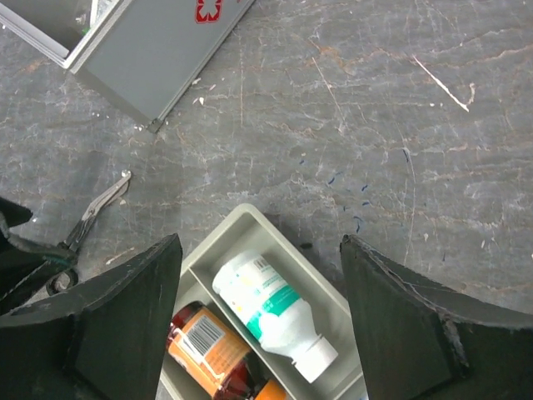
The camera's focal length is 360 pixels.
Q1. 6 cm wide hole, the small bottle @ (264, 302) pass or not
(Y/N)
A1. Y

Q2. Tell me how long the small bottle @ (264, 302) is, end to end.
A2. 9.9 cm

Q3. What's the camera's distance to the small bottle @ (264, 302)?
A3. 25.2 cm

